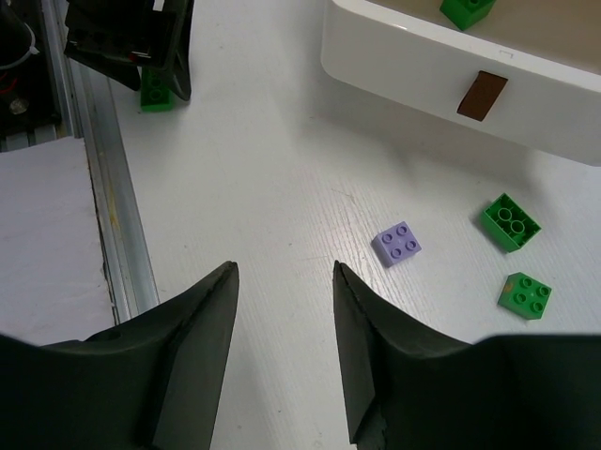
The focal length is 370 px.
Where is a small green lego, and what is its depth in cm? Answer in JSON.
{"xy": [503, 219], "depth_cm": 34.7}
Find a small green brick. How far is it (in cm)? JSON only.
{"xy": [524, 295], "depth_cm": 32.7}
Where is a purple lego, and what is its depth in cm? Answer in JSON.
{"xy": [395, 244], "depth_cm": 34.3}
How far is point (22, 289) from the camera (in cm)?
34.2
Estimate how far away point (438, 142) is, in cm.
39.6
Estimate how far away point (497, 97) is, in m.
0.265
